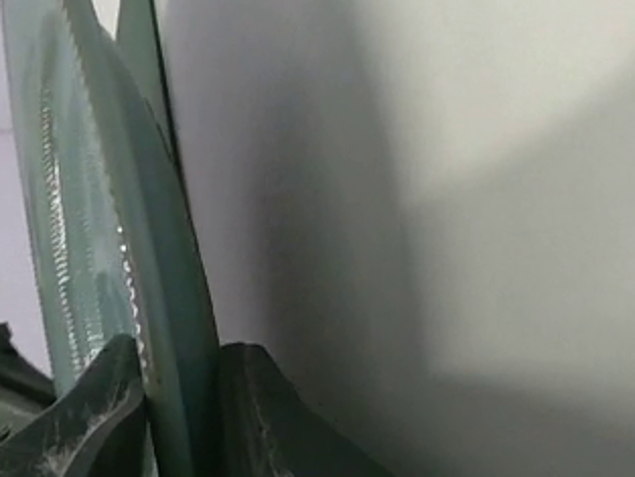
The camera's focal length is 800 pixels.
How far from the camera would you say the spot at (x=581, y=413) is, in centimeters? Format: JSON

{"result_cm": 9.3}

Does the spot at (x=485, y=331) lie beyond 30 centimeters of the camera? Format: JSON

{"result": false}

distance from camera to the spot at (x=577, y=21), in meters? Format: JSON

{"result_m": 0.086}

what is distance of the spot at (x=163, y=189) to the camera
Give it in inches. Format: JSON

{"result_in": 4.8}

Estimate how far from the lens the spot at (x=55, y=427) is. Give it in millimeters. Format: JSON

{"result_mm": 92}

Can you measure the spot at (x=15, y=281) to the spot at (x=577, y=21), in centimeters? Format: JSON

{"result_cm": 94.5}

